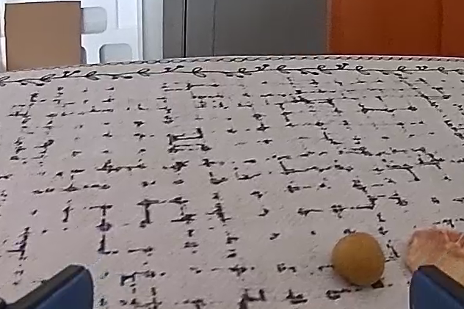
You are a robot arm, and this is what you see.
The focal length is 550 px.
Considering only width, is the brown longan too wide to pass between fingers opened to 5 centimeters? Yes or no?
=> No.
Which way, right or left, should the brown longan be shifted to be centred horizontally in the image?
=> Left.
